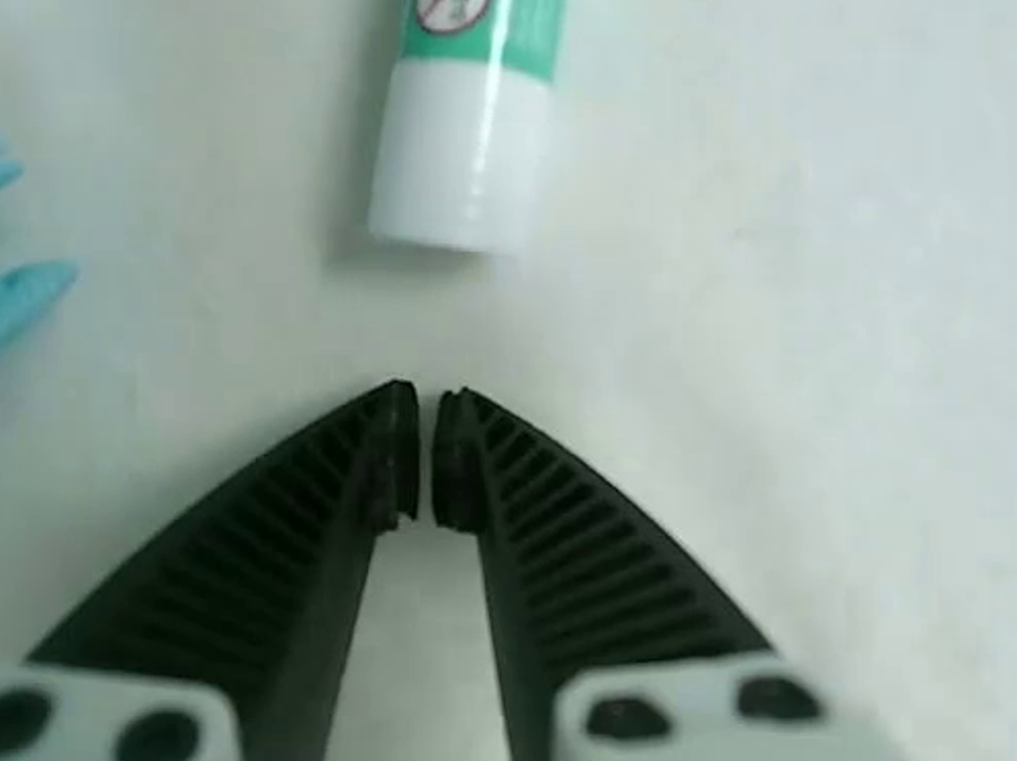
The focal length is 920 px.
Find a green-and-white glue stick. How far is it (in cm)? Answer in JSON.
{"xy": [483, 25], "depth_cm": 13.0}
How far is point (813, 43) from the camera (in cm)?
13.7
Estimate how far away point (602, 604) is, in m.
0.092
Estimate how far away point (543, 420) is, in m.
0.139
